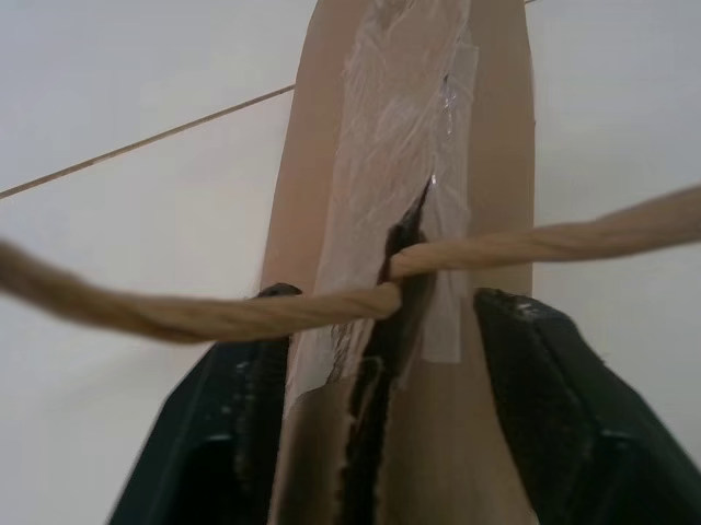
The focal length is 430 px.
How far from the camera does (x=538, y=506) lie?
6.6cm

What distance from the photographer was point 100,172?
8.76 inches

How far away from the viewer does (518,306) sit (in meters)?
0.081

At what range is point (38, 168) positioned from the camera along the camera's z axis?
0.226m

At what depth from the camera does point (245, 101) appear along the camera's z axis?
228mm

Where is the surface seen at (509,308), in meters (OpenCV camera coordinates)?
(0.030, 0.008, 0.081)

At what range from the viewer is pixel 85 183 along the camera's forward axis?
0.724ft

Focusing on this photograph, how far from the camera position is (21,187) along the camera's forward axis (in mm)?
223

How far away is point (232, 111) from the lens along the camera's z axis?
0.228 meters

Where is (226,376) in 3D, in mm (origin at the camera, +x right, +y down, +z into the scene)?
(-19, 17, 67)

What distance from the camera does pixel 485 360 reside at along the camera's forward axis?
3.33 inches

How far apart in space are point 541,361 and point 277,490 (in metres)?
0.048

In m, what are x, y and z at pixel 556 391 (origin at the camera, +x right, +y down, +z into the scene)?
(0.031, 0.019, 0.064)
